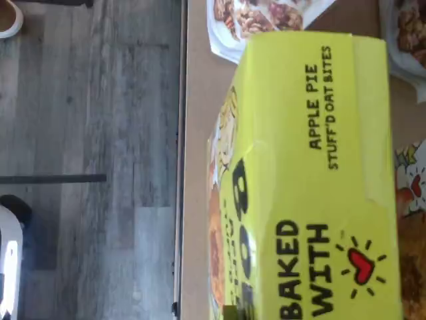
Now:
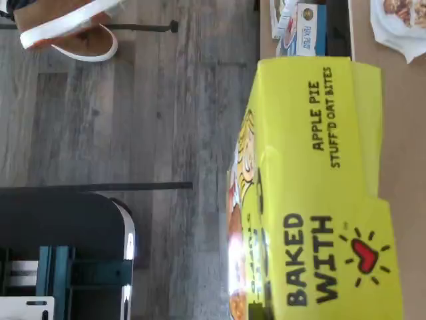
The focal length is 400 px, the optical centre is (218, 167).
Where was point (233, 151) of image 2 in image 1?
[152, 141]
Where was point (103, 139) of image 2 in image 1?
[5, 125]
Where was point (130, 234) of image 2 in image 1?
[12, 241]
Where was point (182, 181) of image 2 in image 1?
[95, 173]
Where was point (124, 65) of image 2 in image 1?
[31, 43]
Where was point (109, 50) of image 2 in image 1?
[12, 25]
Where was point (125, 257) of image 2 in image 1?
[1, 270]
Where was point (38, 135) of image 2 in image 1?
out of view
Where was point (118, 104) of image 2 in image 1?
[23, 86]
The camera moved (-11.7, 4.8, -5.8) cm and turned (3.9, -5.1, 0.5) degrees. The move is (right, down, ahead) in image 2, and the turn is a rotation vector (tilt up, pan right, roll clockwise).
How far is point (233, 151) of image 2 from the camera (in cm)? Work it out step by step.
Same point in image 1: (152, 141)
Lens distortion: small
Corrected for the turn = (152, 141) rotated by (-3.9, 5.1, -0.5) degrees = (188, 169)
Shift in x = 188 - 233 = -45 px
Pixels from centre = 188 - 218 = -30 px
Depth = (focal length * move right - pixels from centre * move ahead) / shift = (400 * (-11.7) - (-30) * (-5.8)) / (-45) = (-4680 - 174) / (-45) = -4854 / (-45) = 107.9 cm
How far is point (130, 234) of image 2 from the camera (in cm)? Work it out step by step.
Same point in image 1: (12, 241)
Lens distortion: small
Corrected for the turn = (12, 241) rotated by (-3.9, 5.1, -0.5) degrees = (53, 268)
Shift in x = 53 - 130 = -77 px
Pixels from centre = 53 - 218 = -165 px
Depth = (focal length * move right - pixels from centre * move ahead) / shift = (400 * (-11.7) - (-165) * (-5.8)) / (-77) = (-4680 - 957) / (-77) = -5637 / (-77) = 73.2 cm
